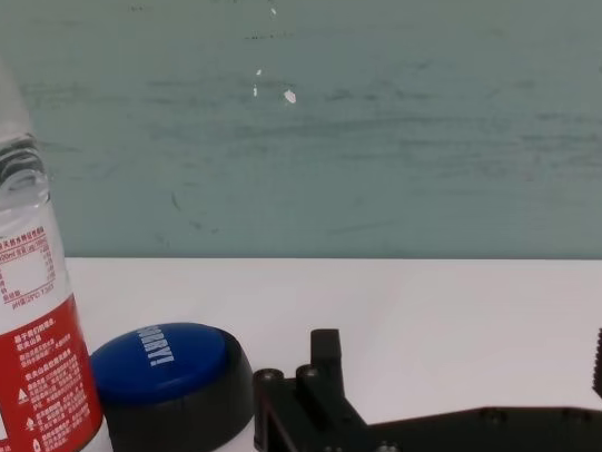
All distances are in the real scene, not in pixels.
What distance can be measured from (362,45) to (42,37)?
0.811ft

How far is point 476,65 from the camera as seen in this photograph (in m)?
0.443

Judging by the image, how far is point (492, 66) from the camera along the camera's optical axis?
17.34 inches

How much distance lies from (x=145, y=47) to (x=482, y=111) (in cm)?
24.7

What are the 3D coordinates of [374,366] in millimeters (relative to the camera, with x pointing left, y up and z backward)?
(-39, -75, -355)

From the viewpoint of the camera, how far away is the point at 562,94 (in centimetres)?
43.5

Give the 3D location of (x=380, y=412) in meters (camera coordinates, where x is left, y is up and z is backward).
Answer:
(-0.037, -0.088, -0.314)

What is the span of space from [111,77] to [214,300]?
19.3 centimetres

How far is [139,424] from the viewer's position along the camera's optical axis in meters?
0.280

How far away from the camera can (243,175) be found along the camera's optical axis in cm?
51.4

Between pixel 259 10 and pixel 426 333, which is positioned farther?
pixel 259 10

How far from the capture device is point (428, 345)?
1.213 feet

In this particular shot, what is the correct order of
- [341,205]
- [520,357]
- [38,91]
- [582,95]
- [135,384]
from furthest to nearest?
[38,91], [341,205], [582,95], [520,357], [135,384]

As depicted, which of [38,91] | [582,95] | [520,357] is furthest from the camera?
[38,91]

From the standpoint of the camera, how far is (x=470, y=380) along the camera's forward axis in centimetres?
33.3

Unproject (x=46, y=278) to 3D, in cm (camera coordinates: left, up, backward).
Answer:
(8.5, -1.8, -22.6)

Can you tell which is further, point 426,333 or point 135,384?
point 426,333

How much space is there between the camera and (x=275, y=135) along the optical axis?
0.496 metres

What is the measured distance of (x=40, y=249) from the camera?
0.736 feet

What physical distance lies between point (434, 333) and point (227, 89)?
0.773 ft

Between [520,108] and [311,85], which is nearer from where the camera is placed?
[520,108]

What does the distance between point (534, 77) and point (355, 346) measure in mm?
210

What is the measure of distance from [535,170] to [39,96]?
0.380m
